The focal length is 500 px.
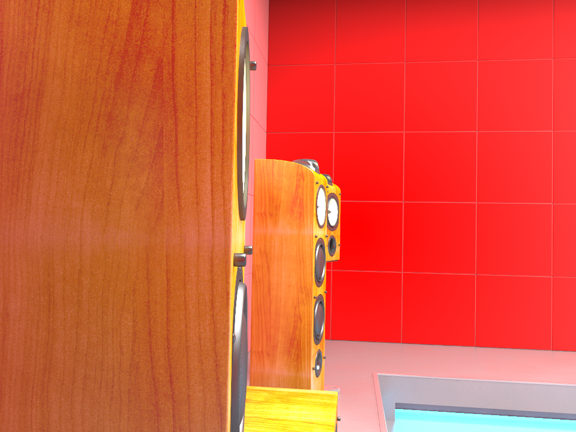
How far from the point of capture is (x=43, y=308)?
322 millimetres

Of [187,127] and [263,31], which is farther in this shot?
[263,31]

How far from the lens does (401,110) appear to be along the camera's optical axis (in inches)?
140

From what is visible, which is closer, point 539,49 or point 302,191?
point 302,191

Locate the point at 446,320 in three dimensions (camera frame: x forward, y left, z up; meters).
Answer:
(3.48, -1.11, -0.73)

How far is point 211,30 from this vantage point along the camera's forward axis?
0.33m

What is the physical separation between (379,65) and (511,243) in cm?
155

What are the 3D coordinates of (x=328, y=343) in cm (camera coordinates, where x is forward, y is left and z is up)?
(347, -28, -89)

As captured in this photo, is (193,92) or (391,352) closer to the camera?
(193,92)

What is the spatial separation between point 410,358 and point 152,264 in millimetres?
3037

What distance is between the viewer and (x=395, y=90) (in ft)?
11.7

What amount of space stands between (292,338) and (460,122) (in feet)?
7.81

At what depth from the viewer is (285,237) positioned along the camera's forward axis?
178 cm

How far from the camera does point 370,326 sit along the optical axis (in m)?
3.55

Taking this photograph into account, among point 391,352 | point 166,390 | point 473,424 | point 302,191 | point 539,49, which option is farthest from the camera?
point 539,49

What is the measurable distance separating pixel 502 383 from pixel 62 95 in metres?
2.84

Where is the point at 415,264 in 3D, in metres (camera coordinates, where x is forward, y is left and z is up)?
(3.52, -0.90, -0.34)

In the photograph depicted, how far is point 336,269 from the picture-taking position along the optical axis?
11.8 ft

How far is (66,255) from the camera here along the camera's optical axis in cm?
32

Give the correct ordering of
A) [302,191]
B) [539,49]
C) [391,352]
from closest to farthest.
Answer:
1. [302,191]
2. [391,352]
3. [539,49]

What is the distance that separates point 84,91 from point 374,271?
3349mm

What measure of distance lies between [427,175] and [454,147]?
0.89 ft

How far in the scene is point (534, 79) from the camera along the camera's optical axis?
3.45 m
